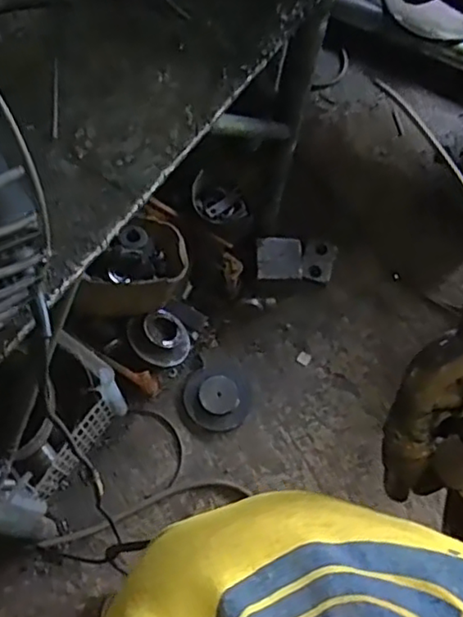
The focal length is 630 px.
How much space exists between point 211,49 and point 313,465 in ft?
3.166

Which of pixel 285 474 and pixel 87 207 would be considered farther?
pixel 285 474

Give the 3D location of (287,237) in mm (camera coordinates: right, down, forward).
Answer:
(121, -155, 1396)

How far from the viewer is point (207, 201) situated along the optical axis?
1448mm

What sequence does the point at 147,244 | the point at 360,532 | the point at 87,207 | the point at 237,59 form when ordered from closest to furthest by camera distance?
1. the point at 360,532
2. the point at 87,207
3. the point at 237,59
4. the point at 147,244

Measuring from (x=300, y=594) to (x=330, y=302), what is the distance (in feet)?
3.959

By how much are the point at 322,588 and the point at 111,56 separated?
0.491 metres

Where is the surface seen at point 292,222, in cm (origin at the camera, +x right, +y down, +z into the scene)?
(13.1, -18.7, 139.5)

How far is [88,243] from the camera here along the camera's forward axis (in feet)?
1.663

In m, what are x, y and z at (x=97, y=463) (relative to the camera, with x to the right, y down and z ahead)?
(-0.279, 0.323, 1.287)

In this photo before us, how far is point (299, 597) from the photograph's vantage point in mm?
277

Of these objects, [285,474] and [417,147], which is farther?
[417,147]

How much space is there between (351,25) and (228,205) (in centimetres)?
60.7

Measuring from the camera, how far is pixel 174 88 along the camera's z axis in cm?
57.0

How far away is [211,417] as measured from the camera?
135.0cm

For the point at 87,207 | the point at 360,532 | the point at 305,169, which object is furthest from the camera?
the point at 305,169

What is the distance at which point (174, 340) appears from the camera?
1268 mm

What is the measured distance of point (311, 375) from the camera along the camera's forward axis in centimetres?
140.7

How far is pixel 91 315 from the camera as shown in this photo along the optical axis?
124.3cm

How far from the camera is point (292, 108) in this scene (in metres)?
1.048

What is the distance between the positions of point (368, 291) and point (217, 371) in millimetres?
408

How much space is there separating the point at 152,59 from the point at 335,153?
3.466 feet

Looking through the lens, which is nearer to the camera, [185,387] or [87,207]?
[87,207]
